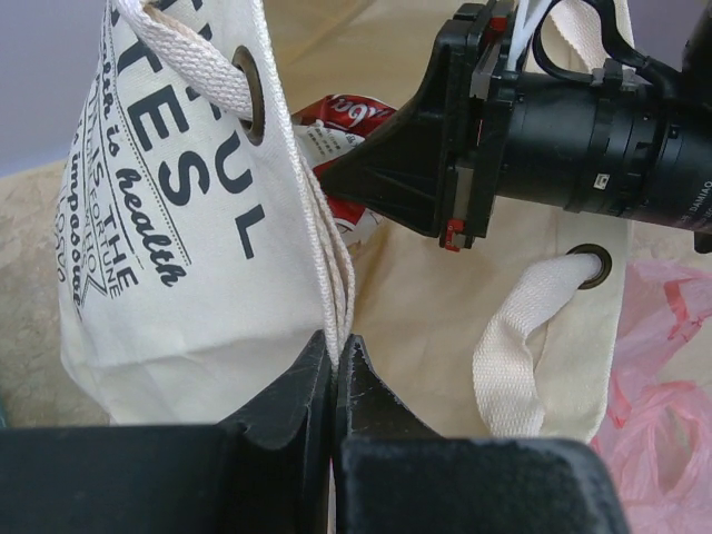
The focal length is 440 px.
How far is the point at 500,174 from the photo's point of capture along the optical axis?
190mm

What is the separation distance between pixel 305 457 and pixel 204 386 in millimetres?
147

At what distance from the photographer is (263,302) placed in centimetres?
16.0

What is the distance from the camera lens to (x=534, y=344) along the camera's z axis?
22.9 centimetres

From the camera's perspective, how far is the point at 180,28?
0.12 meters

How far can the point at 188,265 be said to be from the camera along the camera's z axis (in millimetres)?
177

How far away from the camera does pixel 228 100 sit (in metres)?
0.12

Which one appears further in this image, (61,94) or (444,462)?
(61,94)

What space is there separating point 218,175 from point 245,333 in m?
0.06

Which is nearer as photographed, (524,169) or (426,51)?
(524,169)

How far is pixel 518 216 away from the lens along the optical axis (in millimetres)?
259

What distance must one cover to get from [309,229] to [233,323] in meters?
0.07

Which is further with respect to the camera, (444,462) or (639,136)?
(639,136)

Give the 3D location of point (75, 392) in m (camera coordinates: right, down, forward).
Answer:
(-0.261, 0.110, 0.389)

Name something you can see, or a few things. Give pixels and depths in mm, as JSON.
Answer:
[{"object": "woven loop handle", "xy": [190, 50], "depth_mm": 120}]

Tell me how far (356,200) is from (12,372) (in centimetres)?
36.6

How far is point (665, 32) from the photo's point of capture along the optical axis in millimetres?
622

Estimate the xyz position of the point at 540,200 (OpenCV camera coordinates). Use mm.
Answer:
(81, -32, 197)
